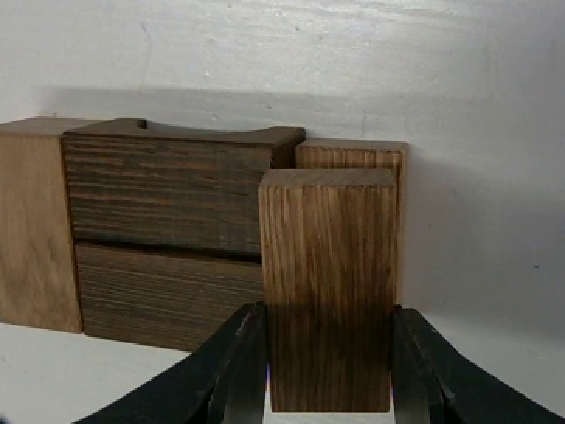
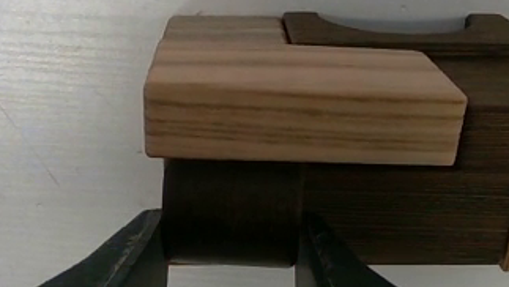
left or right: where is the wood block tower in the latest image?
Right
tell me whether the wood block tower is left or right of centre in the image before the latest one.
Left
